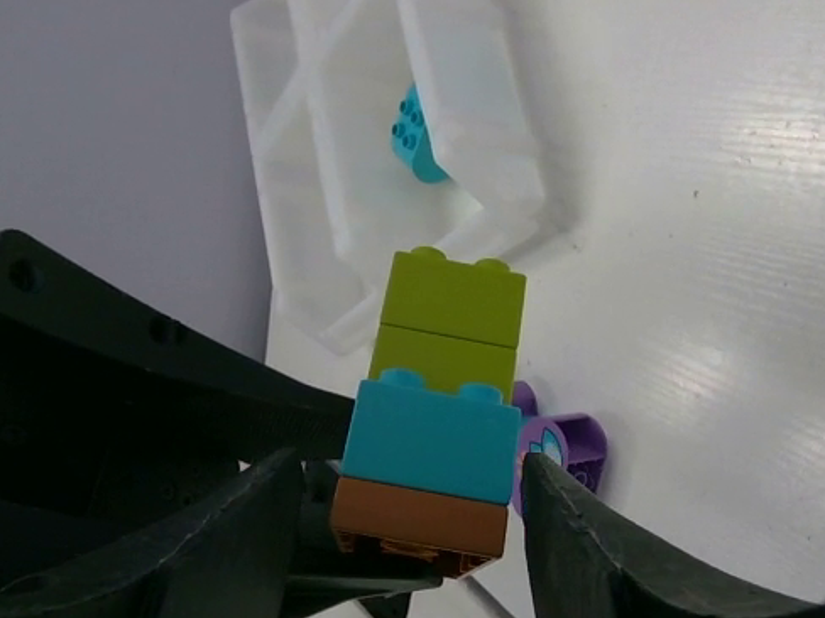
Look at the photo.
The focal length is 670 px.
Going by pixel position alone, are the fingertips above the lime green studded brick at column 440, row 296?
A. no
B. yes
A.
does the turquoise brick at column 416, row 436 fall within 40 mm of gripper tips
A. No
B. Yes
B.
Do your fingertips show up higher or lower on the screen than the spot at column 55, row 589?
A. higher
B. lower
A.
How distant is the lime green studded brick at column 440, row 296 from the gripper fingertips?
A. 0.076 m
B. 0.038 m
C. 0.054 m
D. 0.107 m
B.
